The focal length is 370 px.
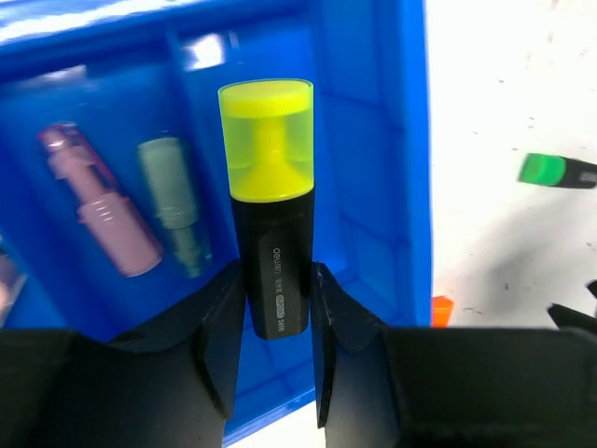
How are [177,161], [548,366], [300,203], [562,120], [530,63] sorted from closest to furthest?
[548,366], [300,203], [177,161], [530,63], [562,120]

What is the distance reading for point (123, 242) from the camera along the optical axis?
19.1cm

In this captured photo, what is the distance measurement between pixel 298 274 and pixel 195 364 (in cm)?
7.1

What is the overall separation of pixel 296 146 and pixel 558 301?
1.548ft

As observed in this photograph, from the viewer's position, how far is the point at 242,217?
12.0 centimetres

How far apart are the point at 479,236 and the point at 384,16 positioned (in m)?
0.25

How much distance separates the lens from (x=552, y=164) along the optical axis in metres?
0.31

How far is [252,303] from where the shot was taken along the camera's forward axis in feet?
0.47

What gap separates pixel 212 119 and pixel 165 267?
0.09 metres

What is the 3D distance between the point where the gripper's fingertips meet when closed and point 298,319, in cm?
2.3

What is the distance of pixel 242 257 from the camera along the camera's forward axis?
133mm

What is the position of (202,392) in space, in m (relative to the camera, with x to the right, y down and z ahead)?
(-0.018, 0.033, 0.073)

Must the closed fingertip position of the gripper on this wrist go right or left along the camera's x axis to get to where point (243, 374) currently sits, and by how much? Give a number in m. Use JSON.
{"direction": "left", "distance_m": 0.022}

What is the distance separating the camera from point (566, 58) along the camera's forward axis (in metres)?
0.29

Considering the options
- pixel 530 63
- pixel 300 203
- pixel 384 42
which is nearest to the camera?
pixel 300 203

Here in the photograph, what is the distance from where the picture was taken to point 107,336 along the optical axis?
0.678ft

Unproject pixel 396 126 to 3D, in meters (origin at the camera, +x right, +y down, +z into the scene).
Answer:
(0.047, -0.045, 0.162)

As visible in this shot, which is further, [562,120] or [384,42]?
[562,120]

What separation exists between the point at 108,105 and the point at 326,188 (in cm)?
13.5

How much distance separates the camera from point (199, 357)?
7.0 cm

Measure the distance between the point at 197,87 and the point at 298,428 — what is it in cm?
30.4

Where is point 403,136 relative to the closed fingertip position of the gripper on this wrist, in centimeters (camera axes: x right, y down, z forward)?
(5.4, -5.6, 1.0)

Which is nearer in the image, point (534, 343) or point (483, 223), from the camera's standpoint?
point (534, 343)

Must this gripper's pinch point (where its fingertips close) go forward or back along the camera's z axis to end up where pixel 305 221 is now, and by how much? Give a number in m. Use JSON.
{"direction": "back", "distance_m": 0.025}

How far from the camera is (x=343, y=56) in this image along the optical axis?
7.08 inches

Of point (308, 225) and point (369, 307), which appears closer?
point (308, 225)

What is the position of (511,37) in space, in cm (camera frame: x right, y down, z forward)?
(15.8, -13.6, 26.0)
